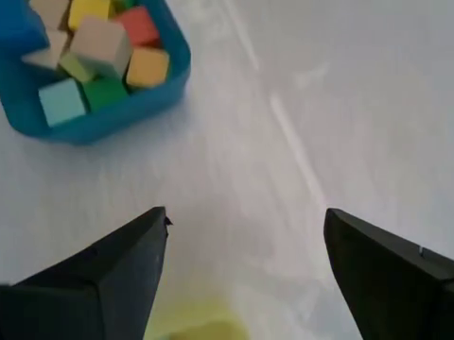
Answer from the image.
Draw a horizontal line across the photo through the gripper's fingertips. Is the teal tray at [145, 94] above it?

Yes.

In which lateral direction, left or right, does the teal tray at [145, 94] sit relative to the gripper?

The answer is left.

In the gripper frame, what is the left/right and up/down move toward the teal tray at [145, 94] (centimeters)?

It's 6.1cm to the left and 3.0cm up in the gripper's frame.

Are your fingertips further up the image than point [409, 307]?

Yes.

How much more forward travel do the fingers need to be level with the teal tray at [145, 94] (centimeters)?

About 11.8cm, forward only.

